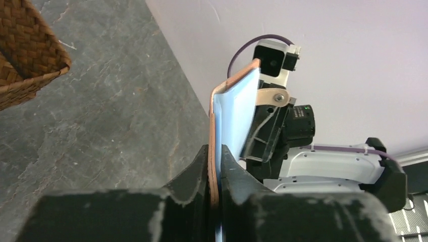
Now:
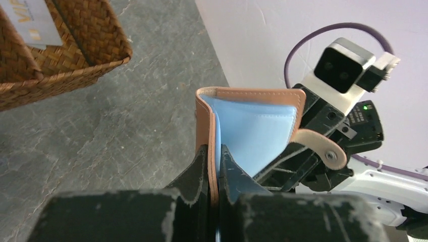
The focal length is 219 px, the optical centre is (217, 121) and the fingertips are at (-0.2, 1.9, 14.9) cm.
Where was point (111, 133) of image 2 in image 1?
[60, 150]
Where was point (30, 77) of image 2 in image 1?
out of view
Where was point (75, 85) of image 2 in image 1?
[6, 103]
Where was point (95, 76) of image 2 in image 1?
[29, 91]
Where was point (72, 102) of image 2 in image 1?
[6, 122]
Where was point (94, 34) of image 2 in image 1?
[23, 44]
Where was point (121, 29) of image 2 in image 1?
[55, 38]
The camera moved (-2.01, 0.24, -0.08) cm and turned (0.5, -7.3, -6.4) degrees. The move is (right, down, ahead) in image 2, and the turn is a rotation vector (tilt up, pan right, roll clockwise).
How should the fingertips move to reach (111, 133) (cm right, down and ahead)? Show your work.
Same point in image 1: (60, 150)
Lens distortion: small, but the point shifts too little to triangulate reliably
Estimated depth: about 29.4 cm
Right of the camera = (x - centre x) * depth / focal length = (111 - 217) * 29.4 / 219 = -14.2 cm
Down from the camera = (y - centre y) * depth / focal length = (133 - 121) * 29.4 / 219 = 1.6 cm
Offset = (right, down, depth) - fingertips = (-14.2, 1.6, 29.4) - (-0.2, 1.9, 14.9) = (-14.0, -0.3, 14.5) cm
Between the fingers? no
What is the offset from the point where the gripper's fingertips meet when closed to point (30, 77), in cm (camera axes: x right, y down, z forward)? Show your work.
Same point in image 1: out of view, so can't triangulate
Estimated depth: about 17.0 cm
Right of the camera: about -14.7 cm
Down from the camera: about -3.5 cm
Offset = (right, down, depth) - fingertips = (-14.7, -3.5, 17.0) - (-0.2, 1.9, 14.9) = (-14.5, -5.4, 2.1) cm
Between the fingers? no
